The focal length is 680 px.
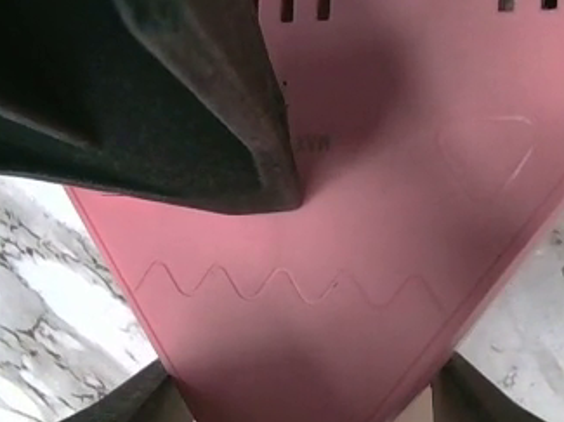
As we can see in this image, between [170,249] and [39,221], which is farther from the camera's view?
[39,221]

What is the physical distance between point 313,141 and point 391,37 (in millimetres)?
21

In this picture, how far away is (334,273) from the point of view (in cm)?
11.4

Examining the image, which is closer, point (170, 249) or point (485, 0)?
point (485, 0)

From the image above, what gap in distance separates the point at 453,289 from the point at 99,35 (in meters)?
0.07

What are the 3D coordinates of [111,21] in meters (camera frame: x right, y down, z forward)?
(-0.015, -0.017, 0.065)

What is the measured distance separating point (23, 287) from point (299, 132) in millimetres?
151

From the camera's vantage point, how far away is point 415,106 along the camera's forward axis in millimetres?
109

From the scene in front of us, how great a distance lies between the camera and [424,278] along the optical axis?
10.9 cm

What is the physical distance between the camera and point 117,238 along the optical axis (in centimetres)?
13.0

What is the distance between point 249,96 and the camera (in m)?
0.07

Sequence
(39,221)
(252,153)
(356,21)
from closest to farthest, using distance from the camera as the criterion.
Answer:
(252,153), (356,21), (39,221)

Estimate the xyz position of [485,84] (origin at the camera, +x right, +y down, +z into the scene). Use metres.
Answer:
(0.031, -0.019, 0.105)

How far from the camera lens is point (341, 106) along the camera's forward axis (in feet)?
0.37

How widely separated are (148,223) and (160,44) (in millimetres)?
78

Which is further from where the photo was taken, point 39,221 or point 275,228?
point 39,221

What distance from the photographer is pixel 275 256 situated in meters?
0.12

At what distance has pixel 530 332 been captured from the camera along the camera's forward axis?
6.64 inches

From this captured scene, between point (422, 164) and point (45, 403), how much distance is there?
20.0 cm

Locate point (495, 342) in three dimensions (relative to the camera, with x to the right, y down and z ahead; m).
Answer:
(0.056, 0.035, 0.173)

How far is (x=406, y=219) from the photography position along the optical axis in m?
0.11

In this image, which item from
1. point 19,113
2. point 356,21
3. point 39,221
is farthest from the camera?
point 39,221

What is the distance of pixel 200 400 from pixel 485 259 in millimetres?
57
